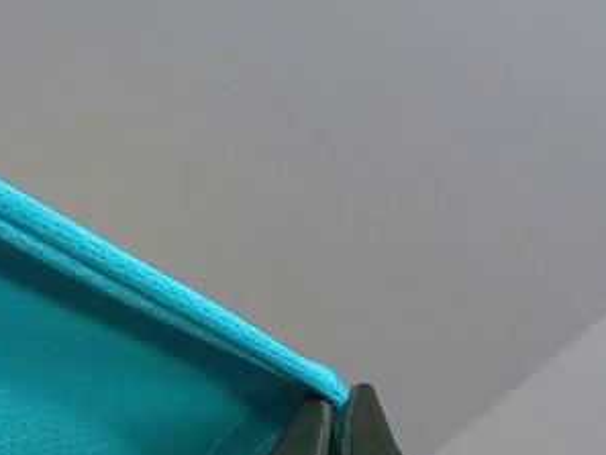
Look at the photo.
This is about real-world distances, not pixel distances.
measured distance the spot at [398, 394] to the spot at [588, 402] = 6.3 inches
measured distance the spot at [21, 86] to the spot at [553, 39] = 14.1 inches
measured distance the spot at [270, 186] to the spot at [400, 429] = 10.0 inches
the spot at [400, 429] observed depth = 27.2 inches
camera depth of the spot at [21, 86] = 22.8 inches
